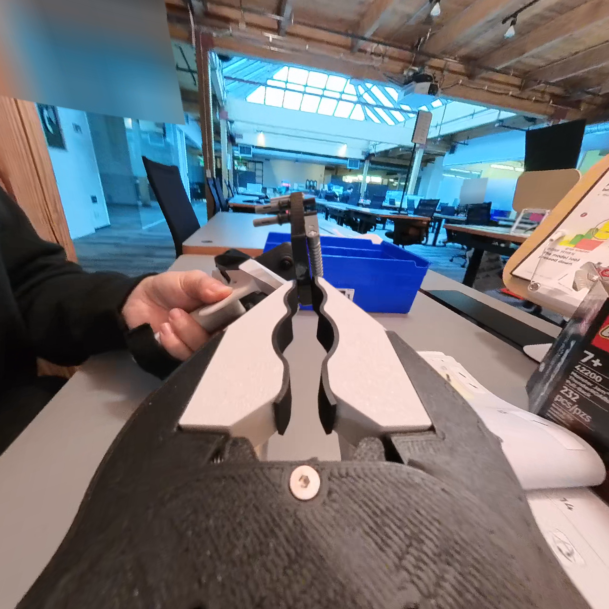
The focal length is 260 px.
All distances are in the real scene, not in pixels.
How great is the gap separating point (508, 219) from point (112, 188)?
724.3cm

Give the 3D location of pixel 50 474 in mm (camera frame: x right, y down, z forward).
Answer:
(-173, 116, 174)

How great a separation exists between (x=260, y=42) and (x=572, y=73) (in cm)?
518.0

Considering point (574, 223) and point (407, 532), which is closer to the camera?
point (407, 532)

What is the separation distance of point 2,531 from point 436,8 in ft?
17.629

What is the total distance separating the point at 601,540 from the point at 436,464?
0.227m

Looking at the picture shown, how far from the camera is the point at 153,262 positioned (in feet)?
9.963

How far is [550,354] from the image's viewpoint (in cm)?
27.8

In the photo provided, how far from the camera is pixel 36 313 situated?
0.806 feet

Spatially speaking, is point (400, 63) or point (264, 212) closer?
point (264, 212)

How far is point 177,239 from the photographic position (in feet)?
3.682

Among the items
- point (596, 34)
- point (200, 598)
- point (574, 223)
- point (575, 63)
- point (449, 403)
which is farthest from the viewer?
point (575, 63)

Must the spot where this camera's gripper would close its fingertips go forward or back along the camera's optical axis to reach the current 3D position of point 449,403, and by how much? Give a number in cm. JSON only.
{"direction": "back", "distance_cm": 8.4}

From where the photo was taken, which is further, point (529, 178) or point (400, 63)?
point (400, 63)

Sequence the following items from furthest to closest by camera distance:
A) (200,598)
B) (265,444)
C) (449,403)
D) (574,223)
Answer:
1. (574,223)
2. (265,444)
3. (449,403)
4. (200,598)

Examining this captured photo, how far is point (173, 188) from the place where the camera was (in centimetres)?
123.4

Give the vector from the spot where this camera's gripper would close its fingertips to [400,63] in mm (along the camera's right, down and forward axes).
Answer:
(1692, -4214, 4338)

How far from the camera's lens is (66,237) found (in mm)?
731

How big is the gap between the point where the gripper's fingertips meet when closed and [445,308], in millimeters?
472

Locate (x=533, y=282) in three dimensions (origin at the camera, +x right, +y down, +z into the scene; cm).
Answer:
(29.9, -2.9, 33.4)

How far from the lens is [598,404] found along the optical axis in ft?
0.639

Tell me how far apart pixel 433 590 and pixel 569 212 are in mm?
495

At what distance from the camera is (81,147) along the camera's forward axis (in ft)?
12.723

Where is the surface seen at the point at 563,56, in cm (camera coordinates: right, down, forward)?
(431.5, -413.6, 425.8)

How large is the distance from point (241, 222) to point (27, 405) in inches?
47.18

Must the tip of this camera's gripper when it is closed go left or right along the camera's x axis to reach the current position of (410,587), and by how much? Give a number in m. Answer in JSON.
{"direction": "right", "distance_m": 0.016}

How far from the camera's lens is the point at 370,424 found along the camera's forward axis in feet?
0.211
